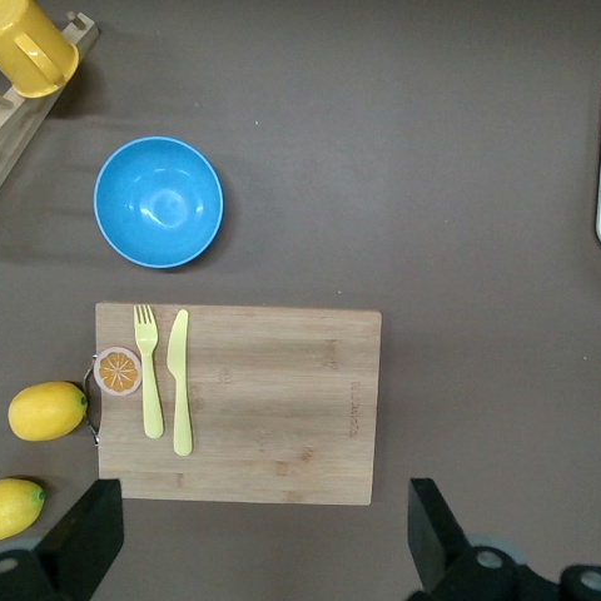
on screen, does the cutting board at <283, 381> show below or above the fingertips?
Above
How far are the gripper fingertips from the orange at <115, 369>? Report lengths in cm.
44.6 cm
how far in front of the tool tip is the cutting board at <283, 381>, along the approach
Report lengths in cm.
40.0 cm
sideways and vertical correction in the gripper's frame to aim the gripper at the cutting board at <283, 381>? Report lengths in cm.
0.6 cm to the left, then 6.1 cm down
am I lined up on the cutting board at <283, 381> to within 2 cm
No
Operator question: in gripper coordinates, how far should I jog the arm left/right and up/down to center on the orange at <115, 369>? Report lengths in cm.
20.1 cm to the left, then 4.7 cm down
